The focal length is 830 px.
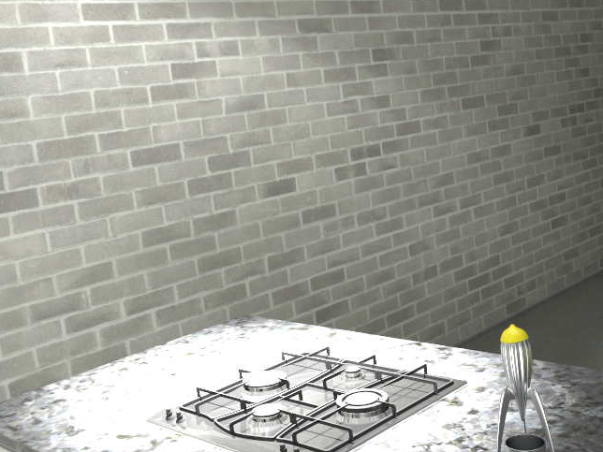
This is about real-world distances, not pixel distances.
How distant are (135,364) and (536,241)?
4.13 m

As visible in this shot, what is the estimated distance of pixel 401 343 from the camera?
2.15 metres

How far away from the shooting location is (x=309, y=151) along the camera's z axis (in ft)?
13.9

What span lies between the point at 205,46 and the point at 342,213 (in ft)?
3.92

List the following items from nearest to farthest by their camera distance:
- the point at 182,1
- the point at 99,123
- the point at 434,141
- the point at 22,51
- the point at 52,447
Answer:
the point at 52,447 → the point at 22,51 → the point at 99,123 → the point at 182,1 → the point at 434,141

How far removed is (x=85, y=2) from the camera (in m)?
3.32

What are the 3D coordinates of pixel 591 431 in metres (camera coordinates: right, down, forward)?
(0.52, 0.37, 1.51)

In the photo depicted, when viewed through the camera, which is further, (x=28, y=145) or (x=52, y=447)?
(x=28, y=145)

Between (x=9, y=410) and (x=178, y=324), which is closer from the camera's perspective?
(x=9, y=410)

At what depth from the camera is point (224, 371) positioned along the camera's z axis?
2105 mm

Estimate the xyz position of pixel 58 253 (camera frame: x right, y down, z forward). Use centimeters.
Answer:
(-95, 11, 328)

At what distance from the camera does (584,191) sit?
6.29 metres

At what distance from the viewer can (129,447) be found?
171cm

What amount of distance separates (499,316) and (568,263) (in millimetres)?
978

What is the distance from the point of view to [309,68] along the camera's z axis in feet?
13.8

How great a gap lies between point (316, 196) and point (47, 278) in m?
1.51

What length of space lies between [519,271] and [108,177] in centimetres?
323

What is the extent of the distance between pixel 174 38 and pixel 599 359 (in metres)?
2.88

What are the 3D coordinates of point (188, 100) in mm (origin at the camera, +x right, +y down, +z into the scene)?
(-504, -561, 3692)

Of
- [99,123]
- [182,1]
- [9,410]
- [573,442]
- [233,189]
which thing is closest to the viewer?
[573,442]

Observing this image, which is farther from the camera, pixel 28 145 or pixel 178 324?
pixel 178 324

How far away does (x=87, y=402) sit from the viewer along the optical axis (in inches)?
78.9

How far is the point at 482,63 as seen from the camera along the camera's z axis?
209 inches
